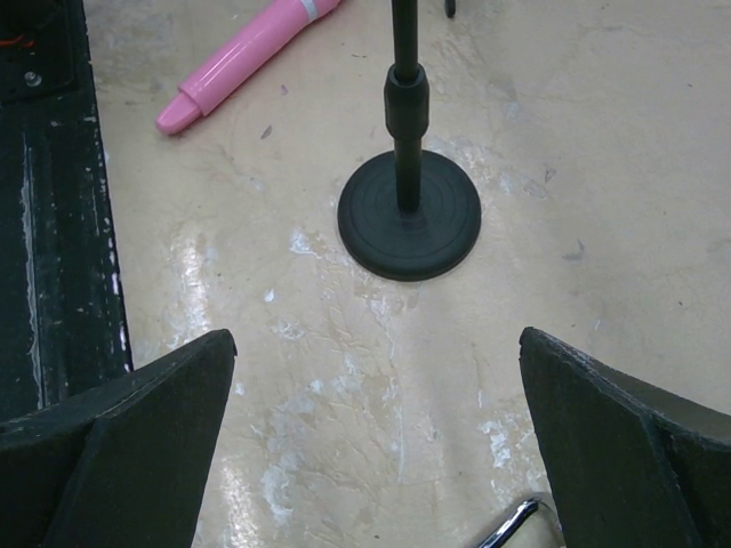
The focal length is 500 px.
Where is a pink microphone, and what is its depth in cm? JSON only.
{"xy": [246, 57], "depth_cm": 42.5}
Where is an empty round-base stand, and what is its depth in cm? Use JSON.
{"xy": [409, 211], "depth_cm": 37.1}
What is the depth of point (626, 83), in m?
0.425
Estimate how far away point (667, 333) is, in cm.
34.4
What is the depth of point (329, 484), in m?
0.321
